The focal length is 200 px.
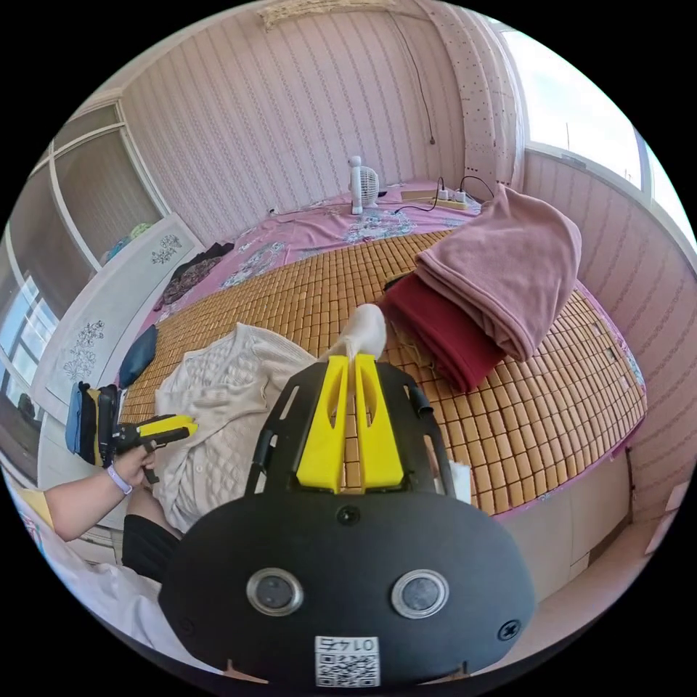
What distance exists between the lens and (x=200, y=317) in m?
0.775

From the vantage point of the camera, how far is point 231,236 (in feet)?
5.260

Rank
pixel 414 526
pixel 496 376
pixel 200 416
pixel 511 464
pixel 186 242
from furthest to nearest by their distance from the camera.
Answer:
1. pixel 186 242
2. pixel 200 416
3. pixel 496 376
4. pixel 511 464
5. pixel 414 526

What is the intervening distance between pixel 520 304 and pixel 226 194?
2256mm

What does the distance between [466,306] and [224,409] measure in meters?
0.570

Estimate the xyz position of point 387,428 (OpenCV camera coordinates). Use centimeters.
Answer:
(1.4, 2.8, 7.3)

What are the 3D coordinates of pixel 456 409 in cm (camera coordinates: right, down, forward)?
(19.1, 9.7, 32.7)

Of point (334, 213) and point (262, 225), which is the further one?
point (262, 225)

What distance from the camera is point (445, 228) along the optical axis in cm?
72.1

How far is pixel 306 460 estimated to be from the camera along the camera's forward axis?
63 mm

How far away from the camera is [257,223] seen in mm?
1536

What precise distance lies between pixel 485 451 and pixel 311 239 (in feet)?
3.488

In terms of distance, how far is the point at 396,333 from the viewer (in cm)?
44.8

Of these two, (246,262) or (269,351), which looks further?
(246,262)

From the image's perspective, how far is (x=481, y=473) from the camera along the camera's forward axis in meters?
0.252

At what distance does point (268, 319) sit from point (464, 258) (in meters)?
0.552

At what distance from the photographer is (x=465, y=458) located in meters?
0.275

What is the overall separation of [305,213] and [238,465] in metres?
1.590

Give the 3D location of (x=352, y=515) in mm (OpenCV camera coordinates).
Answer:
(1, 44, 46)

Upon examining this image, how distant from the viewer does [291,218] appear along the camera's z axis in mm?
1294

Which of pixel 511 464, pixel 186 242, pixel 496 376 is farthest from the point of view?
pixel 186 242

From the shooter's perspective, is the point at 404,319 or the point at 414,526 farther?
the point at 404,319

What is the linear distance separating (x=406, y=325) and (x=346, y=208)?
1.135 meters
